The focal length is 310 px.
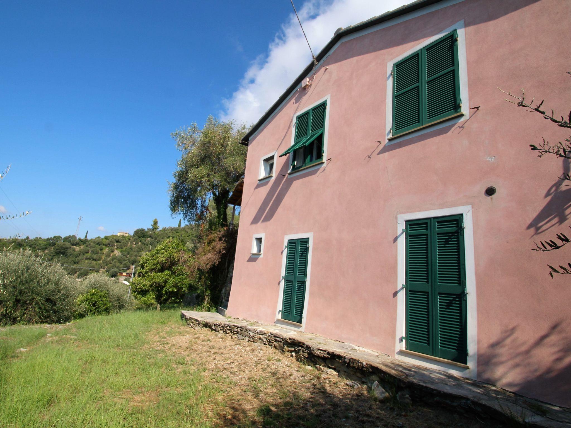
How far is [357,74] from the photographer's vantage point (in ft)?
25.1

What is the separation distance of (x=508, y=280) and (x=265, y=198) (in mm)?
6950

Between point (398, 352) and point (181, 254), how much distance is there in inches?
546

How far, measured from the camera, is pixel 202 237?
1534 centimetres

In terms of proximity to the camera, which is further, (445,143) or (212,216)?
(212,216)

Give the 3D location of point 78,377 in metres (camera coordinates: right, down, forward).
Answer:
(-3.44, 2.73, 5.24)

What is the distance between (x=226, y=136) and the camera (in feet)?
59.3

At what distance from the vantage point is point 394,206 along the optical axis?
19.6 ft

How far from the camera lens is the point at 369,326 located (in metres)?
5.88

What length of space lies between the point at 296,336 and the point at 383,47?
263 inches

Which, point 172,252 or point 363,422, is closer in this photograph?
point 363,422

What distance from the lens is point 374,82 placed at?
23.4ft

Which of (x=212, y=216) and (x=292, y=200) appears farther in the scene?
(x=212, y=216)

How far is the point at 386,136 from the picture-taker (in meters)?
6.52

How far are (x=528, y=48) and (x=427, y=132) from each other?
5.87 feet

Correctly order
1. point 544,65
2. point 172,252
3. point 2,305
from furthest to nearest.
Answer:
1. point 172,252
2. point 2,305
3. point 544,65

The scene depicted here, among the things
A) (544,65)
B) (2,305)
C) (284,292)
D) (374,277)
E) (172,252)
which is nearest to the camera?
(544,65)

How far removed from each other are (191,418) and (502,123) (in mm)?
6046

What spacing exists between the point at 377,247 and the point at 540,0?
4655 mm

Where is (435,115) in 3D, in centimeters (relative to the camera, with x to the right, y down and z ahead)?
(273, -181, 575)

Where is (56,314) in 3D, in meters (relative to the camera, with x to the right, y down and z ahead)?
(-9.76, 4.29, 13.41)

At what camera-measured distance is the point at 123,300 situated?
18.8 metres

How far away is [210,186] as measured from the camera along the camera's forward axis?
57.2 feet
